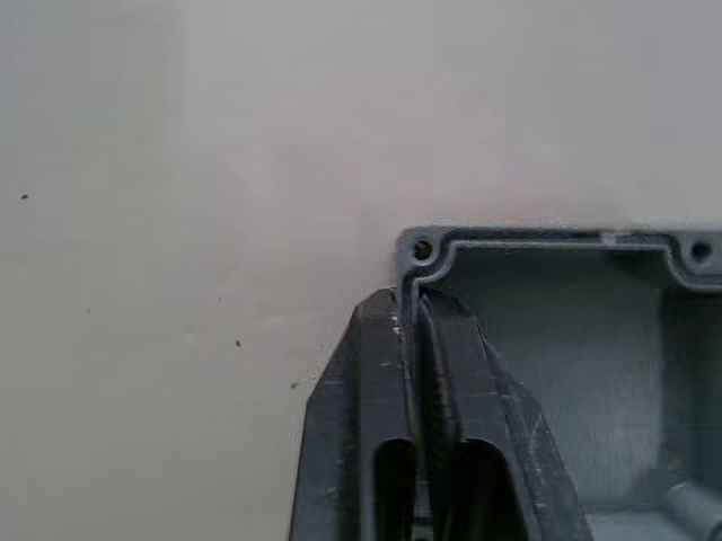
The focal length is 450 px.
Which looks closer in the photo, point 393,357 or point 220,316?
point 393,357

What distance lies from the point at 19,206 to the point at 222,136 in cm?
4.9

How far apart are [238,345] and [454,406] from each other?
0.06m

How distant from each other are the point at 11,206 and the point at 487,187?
0.361 feet

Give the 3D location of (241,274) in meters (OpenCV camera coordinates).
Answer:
(-0.028, 0.001, 0.103)

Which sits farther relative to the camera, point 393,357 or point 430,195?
point 430,195

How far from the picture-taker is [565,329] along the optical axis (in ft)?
0.32

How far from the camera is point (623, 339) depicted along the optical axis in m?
0.10

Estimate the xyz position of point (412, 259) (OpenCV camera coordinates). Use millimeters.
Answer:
(10, -2, 89)

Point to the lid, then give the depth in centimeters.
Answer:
(542,339), 9.7 centimeters

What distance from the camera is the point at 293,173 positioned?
4.08 inches

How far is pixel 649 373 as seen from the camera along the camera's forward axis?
0.10 m

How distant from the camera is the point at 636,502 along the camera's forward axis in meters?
0.10

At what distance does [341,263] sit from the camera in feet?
0.34

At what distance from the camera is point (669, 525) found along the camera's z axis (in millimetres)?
92

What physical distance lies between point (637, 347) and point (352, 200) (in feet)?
0.24

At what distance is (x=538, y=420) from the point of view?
0.210 ft

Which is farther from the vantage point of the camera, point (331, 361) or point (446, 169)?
point (446, 169)
